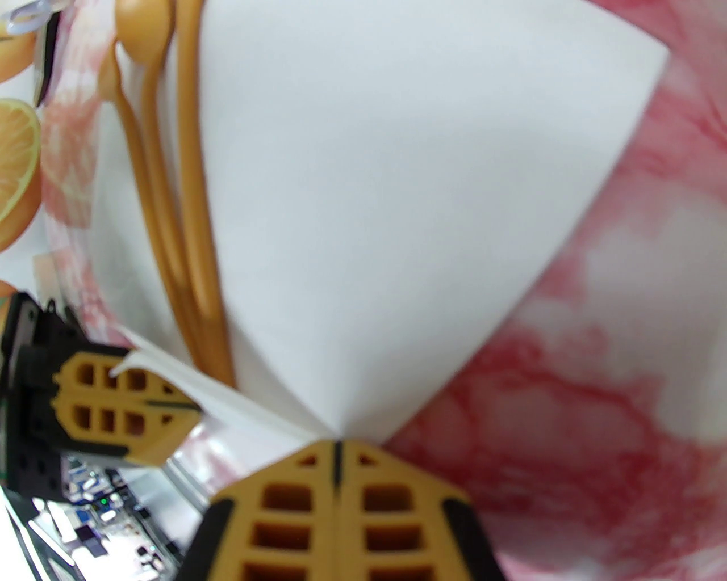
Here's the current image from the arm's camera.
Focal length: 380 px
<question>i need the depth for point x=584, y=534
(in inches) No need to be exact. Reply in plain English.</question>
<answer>Close to 2 inches.</answer>
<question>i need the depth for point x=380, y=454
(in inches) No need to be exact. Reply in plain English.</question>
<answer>Close to 3 inches.</answer>
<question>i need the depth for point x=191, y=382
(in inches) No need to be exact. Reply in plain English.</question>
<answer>Close to 5 inches.</answer>
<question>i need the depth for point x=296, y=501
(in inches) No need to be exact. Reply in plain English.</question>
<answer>Close to 3 inches.</answer>
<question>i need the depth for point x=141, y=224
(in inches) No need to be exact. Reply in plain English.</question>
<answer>Close to 6 inches.</answer>
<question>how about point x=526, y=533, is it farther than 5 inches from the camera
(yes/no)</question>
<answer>no</answer>
